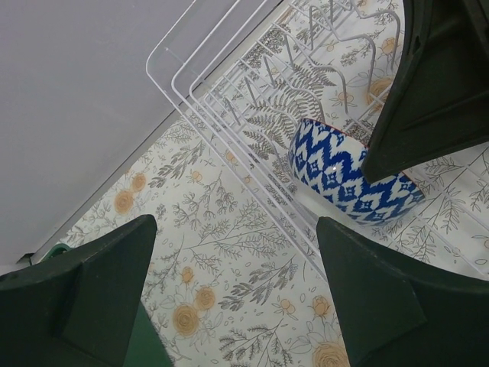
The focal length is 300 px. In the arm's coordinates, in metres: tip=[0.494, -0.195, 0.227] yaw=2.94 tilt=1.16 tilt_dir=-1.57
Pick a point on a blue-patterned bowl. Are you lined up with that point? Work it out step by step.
Blue-patterned bowl: pixel (326, 157)
Where the gripper would land, going straight down: (316, 243)
Gap right in the image: about 0.036 m
Gap up in the image: about 0.051 m
Image right, in the arm's axes = (cos(yaw), sin(yaw)) = (cos(2.94), sin(2.94)) = (-0.980, 0.200)
Image up, in the arm's axes = (-sin(yaw), cos(yaw)) = (-0.200, -0.980)
Move = gap right * image right + gap up * image up = 0.036 * (-0.980, 0.200) + 0.051 * (-0.200, -0.980) = (-0.045, -0.043) m
Goal = tip + move = (0.494, -0.195) + (-0.045, -0.043) = (0.449, -0.238) m
Length of the move = sqrt((-0.045)^2 + (-0.043)^2) = 0.062 m
Lined up (within 0.02 m)? 0.062 >= 0.02, so no
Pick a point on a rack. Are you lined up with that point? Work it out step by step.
Rack: pixel (223, 116)
Where the gripper would land, going straight down: (316, 243)
Gap right in the image: about -0.115 m
Gap up in the image: about 0.174 m
Image right, in the arm's axes = (cos(yaw), sin(yaw)) = (cos(2.94), sin(2.94)) = (-0.980, 0.200)
Image up, in the arm's axes = (-sin(yaw), cos(yaw)) = (-0.200, -0.980)
Move = gap right * image right + gap up * image up = -0.115 * (-0.980, 0.200) + 0.174 * (-0.200, -0.980) = (0.078, -0.194) m
Goal = tip + move = (0.494, -0.195) + (0.078, -0.194) = (0.572, -0.389) m
Length of the move = sqrt(0.078^2 + (-0.194)^2) = 0.209 m
Lined up (within 0.02 m)? 0.209 >= 0.02, so no
